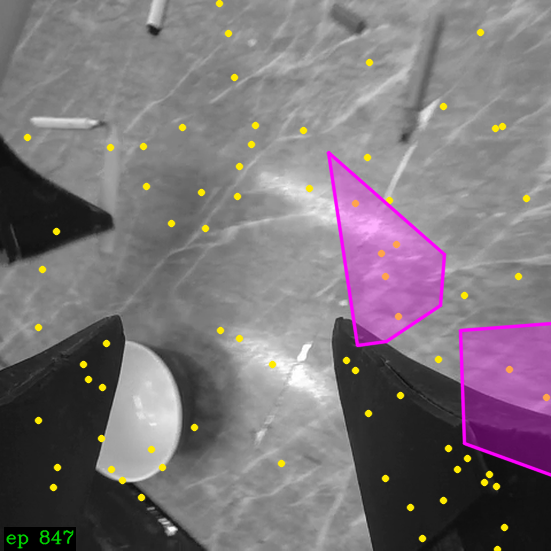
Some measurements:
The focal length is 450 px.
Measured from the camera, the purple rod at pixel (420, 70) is 346mm away.
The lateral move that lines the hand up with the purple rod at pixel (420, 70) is 142mm to the right.
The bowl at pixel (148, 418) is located 309mm from the end effector's fingertips.
